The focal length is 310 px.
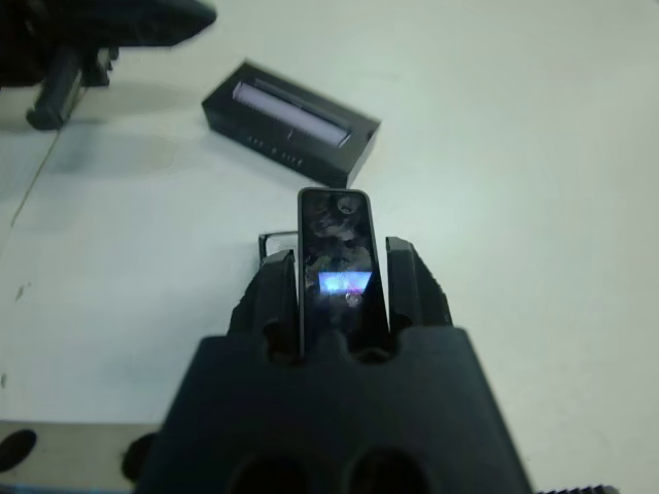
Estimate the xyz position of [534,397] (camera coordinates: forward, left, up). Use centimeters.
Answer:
(18.2, -11.7, -8.0)

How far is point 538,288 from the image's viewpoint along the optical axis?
0.687 feet

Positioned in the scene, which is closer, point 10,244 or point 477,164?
point 10,244

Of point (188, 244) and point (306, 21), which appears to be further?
point (306, 21)

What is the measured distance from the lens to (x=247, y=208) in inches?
8.11

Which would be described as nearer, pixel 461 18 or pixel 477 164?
pixel 477 164

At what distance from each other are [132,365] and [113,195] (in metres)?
0.112

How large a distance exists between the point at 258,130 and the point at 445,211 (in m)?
0.142

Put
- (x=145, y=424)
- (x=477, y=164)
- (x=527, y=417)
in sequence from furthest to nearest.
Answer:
(x=477, y=164)
(x=527, y=417)
(x=145, y=424)

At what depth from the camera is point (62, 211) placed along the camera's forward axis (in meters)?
0.190

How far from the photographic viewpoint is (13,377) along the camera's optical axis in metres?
0.154

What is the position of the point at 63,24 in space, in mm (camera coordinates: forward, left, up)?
(152, 146, 127)

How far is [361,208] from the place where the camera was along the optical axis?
116 millimetres

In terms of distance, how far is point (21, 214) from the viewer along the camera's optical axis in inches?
7.33

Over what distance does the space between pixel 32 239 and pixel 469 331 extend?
27.5cm

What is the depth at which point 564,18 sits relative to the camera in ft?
1.137

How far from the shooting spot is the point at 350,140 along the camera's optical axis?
0.205 metres

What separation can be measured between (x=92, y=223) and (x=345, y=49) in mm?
250

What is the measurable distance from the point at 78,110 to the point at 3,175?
0.068 metres

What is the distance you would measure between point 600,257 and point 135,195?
0.331m

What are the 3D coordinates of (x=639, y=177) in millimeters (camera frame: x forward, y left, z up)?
(261, -263, 76)

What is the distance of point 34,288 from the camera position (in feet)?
0.562

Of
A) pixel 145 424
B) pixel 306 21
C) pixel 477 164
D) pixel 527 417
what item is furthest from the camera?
pixel 306 21
